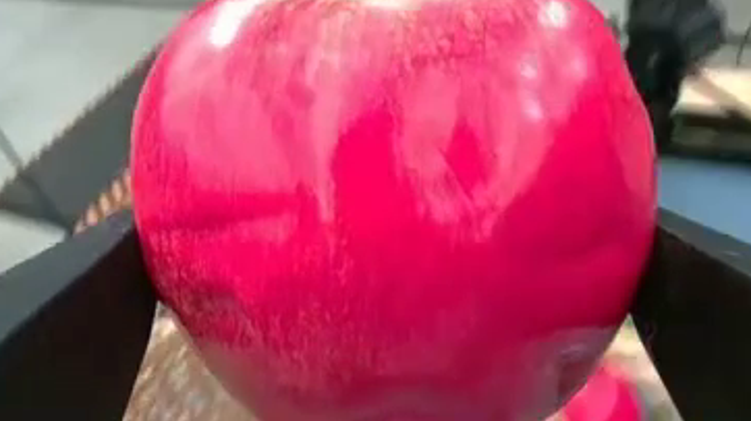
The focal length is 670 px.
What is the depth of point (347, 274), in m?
0.08
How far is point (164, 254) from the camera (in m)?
0.09
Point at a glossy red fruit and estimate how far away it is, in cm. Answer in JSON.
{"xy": [393, 139], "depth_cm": 7.7}
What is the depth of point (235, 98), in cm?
8.3
